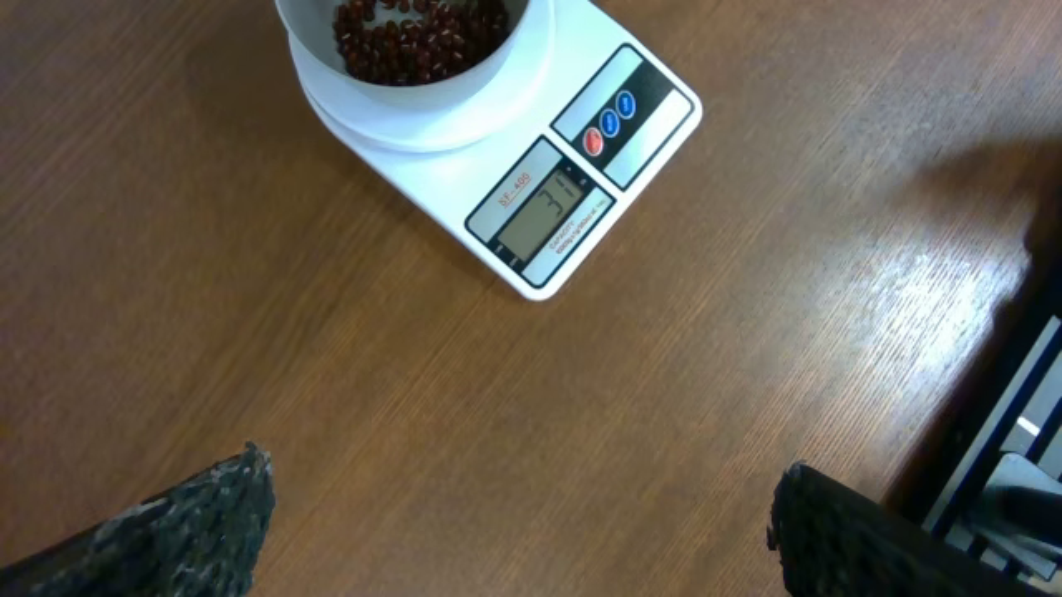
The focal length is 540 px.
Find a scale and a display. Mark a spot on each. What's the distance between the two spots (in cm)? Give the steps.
Scale: at (525, 165), depth ≈ 29.6 cm
Display: at (548, 208), depth ≈ 29.7 cm
Offset in the image plane ≈ 2.7 cm
Depth offset = 29.7 − 29.6 = 0.1 cm
Total distance = √(offset in the image plane² + depth offset²) = √(2.7² + 0.1²) = 2.7 cm
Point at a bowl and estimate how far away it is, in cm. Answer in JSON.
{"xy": [319, 35], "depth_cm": 26.2}
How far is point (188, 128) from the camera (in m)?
0.319
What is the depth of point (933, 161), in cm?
32.4
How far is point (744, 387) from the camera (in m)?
0.306
